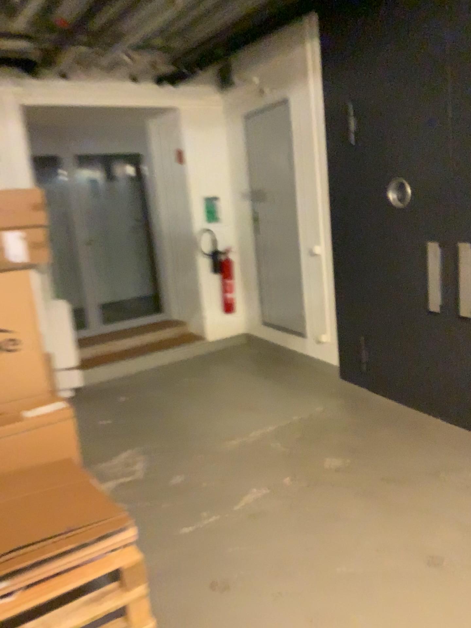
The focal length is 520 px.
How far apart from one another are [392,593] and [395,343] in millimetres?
2120

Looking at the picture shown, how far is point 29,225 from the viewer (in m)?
3.18

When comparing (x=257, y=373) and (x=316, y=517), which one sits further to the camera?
(x=257, y=373)

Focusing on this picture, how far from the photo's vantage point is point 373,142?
3.79 meters

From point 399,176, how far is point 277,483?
2184 mm

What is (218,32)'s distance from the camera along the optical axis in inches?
158

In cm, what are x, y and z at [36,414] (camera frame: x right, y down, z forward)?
(-94, 51, 250)

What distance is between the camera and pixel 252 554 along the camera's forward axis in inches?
94.1

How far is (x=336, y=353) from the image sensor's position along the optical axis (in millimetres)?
4660

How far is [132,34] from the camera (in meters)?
3.80

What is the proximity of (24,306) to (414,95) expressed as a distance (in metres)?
2.69

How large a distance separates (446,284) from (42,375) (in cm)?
249

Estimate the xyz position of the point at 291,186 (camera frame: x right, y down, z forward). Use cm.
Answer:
(53, -111, 483)

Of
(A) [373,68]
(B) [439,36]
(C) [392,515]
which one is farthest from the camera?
(A) [373,68]

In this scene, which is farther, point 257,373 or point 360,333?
point 257,373

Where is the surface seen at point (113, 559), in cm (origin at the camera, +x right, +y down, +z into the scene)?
(-38, 79, 164)

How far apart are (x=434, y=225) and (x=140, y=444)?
246cm

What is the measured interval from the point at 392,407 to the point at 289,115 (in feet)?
8.78

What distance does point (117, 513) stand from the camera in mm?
1669

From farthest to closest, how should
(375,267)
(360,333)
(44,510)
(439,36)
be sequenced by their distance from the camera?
(360,333) > (375,267) > (439,36) > (44,510)

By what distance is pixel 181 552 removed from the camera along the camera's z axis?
8.03 ft

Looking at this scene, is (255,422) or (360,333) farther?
(360,333)

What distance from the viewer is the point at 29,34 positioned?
158 inches
